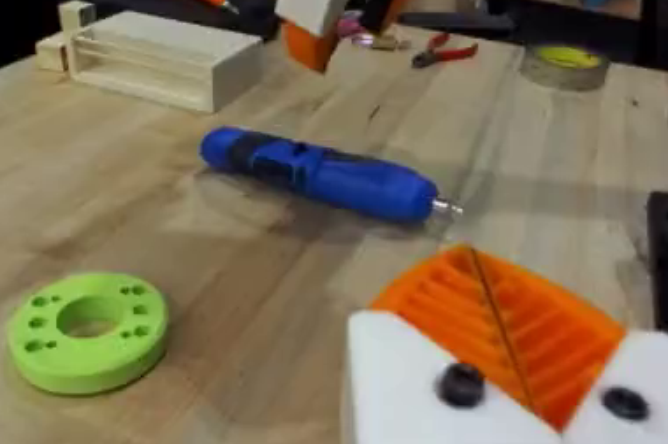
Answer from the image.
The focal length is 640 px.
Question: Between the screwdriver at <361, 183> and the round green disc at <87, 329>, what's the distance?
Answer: Best guess: 22.6cm.

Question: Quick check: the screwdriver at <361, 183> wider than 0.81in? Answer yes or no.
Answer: Yes

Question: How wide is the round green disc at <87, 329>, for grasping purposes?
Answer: 8.6cm wide.

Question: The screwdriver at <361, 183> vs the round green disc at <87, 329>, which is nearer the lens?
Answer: Going with the round green disc.

